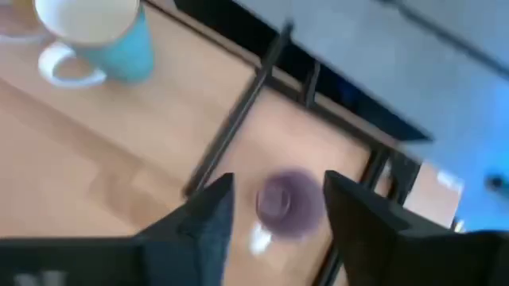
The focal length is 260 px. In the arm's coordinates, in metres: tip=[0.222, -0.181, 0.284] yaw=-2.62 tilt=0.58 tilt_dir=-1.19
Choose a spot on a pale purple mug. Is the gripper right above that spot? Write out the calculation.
Pale purple mug: pixel (288, 202)
Spot straight below the gripper: (243, 196)
Offset right in the image ≈ 0.049 m
Offset up in the image ≈ -0.007 m
Image right, in the arm's axes = (cos(yaw), sin(yaw)) = (cos(-2.62), sin(-2.62)) = (-0.867, -0.498)
Image up, in the arm's axes = (-sin(yaw), cos(yaw)) = (0.498, -0.867)
Move = offset right × image right + offset up × image up = 0.049 × (-0.867, -0.498) + (-0.007) × (0.498, -0.867) = (-0.046, -0.018) m
New position = tip + move = (0.222, -0.181) + (-0.046, -0.018) = (0.176, -0.199) m
Distance to move = √((-0.046)² + (-0.018)²) = 0.049 m
Lined up (within 0.02 m)? 0.049 ≥ 0.02, so no
